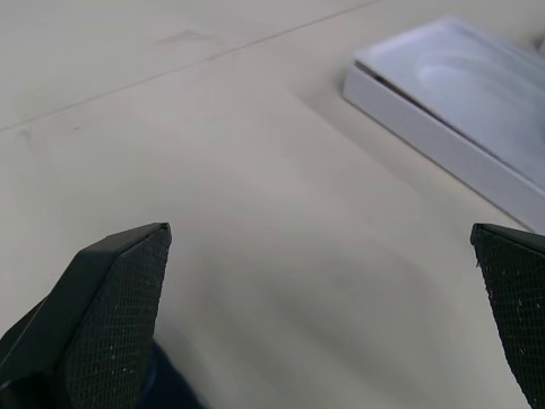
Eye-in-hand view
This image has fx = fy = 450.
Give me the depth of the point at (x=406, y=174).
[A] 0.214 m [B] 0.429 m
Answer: A
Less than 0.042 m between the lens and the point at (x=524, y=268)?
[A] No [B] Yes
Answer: A
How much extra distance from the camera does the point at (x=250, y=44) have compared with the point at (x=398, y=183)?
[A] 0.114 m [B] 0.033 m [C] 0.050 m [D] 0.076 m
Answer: D
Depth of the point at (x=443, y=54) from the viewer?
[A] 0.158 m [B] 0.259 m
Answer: B
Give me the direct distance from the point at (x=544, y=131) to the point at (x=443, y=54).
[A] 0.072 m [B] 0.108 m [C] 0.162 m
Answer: A
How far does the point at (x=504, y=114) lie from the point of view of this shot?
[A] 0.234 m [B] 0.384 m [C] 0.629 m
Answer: A
